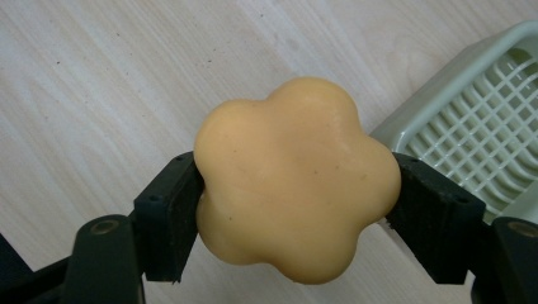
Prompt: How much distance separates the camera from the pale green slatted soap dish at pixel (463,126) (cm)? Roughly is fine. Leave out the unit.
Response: 16

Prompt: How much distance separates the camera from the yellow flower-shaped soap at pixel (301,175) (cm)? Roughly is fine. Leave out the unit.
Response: 7

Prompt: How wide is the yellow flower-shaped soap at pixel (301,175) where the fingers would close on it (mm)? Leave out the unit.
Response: 55

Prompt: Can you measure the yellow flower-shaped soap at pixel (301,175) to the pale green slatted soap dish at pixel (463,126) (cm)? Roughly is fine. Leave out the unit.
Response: 14

